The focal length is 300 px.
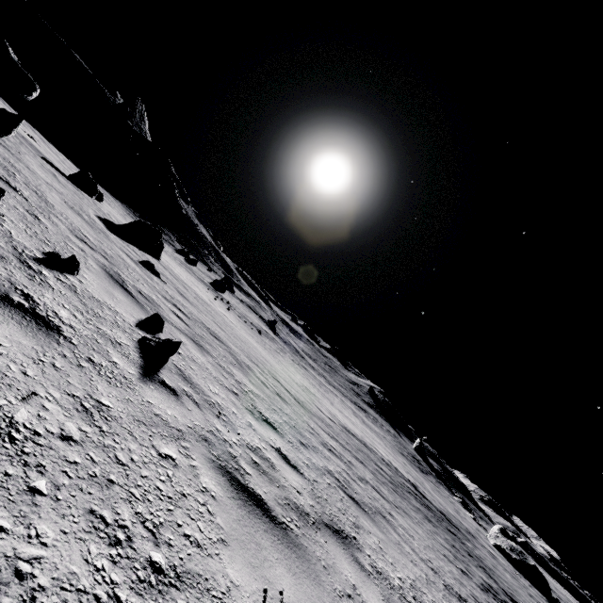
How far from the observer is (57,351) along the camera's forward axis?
7.04 ft

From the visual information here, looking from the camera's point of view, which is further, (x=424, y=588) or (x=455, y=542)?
(x=455, y=542)

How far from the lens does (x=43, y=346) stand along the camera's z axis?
207 centimetres

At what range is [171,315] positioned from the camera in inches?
255

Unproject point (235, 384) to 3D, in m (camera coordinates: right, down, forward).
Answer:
(-1.29, 1.62, 5.86)

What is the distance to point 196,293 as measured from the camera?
15930mm

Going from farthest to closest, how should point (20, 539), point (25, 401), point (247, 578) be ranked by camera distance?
point (247, 578), point (25, 401), point (20, 539)

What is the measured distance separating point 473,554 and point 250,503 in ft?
62.9

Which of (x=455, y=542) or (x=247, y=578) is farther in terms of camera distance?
(x=455, y=542)

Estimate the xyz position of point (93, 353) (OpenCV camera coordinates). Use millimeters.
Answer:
(-1740, 438, 2525)

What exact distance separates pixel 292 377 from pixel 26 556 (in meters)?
17.9

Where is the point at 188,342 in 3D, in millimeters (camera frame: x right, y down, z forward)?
(-2125, 774, 5691)

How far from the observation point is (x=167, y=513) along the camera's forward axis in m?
1.71

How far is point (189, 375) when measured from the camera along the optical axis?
4.10 metres

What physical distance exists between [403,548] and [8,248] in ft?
25.5

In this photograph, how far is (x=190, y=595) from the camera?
4.59 ft

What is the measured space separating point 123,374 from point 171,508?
1313 mm

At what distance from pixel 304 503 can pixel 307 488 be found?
0.59 meters

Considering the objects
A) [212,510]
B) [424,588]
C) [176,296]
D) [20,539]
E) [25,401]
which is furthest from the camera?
[176,296]

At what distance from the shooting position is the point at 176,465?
7.11 feet

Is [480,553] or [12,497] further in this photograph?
[480,553]

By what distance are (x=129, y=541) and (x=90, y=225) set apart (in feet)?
27.9

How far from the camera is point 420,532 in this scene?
9148mm
